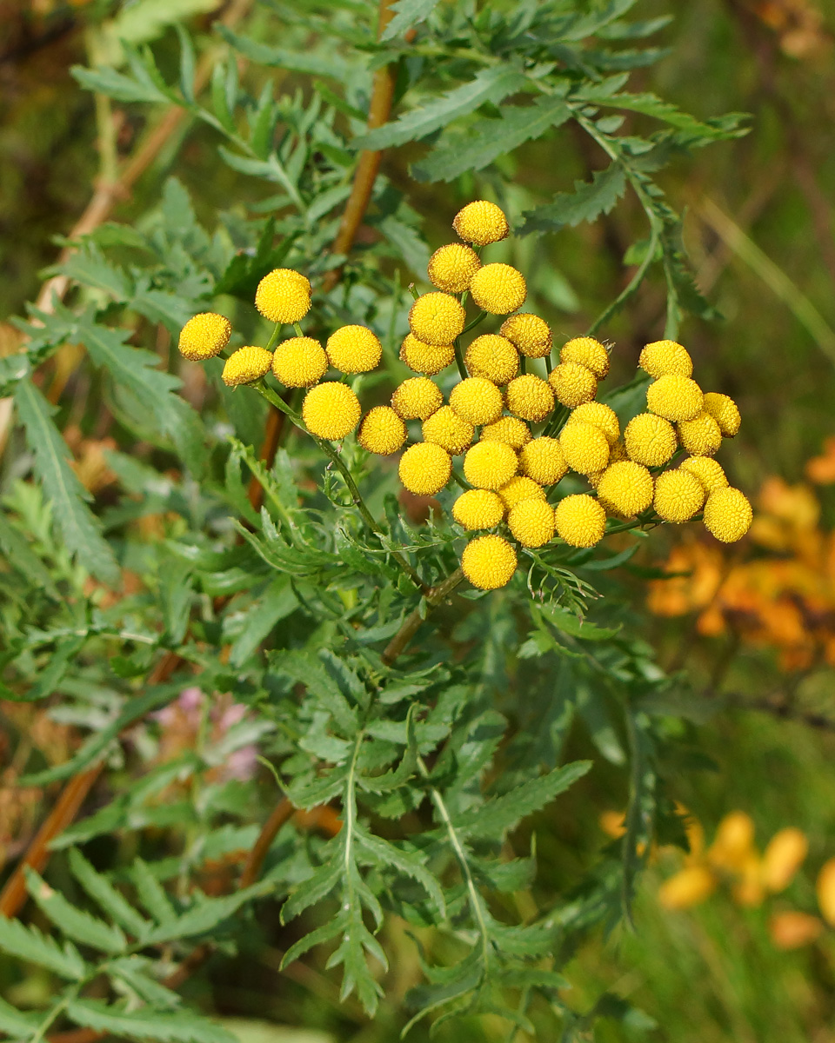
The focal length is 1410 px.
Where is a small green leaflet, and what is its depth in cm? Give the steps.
Position in the image: (490, 139)
Endpoints: (414, 176), (564, 103)
Span in the image = √((564 - 414)² + (176 - 103)²) = 167 px
Real span ≈ 3.1 cm
Depth = focal length · real span / span in the image = 1410 · 3.1 / 167 = 26.2 cm
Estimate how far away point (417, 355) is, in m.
0.224
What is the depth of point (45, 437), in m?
0.279
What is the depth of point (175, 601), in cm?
28.6
